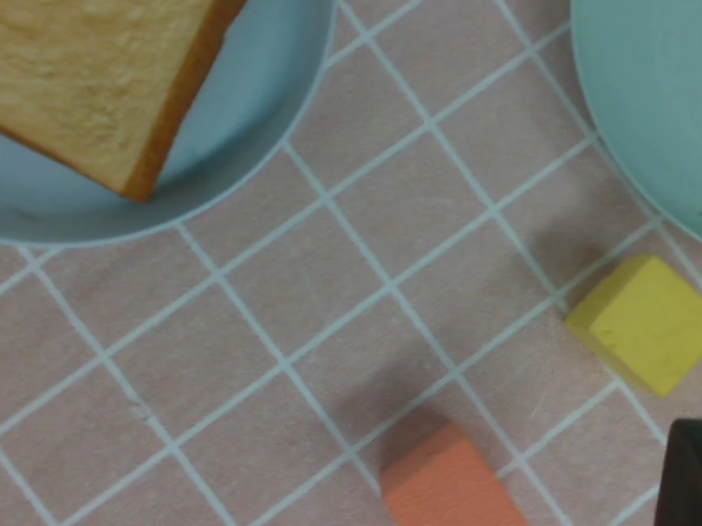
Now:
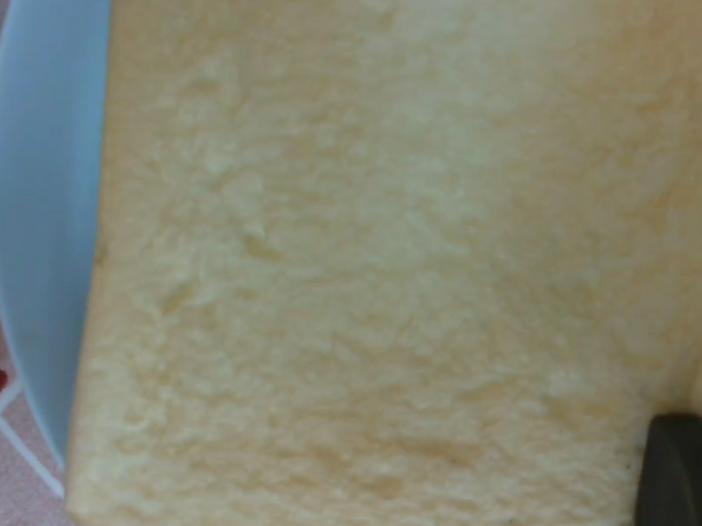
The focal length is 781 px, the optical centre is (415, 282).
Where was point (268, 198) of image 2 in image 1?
out of view
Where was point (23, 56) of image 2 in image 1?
out of view
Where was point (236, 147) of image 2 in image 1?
out of view
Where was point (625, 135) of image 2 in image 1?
out of view
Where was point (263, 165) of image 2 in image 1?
out of view
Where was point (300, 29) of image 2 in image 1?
out of view
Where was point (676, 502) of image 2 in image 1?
on the gripper
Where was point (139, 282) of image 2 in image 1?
out of view
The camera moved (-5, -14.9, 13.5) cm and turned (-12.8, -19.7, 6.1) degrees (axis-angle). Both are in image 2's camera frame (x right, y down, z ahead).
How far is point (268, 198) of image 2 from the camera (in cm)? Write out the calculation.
Same point in image 1: out of view, so can't triangulate
Depth ≈ 11.3 cm
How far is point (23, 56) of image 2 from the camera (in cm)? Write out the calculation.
Same point in image 1: out of view, so can't triangulate
Depth ≈ 15.0 cm
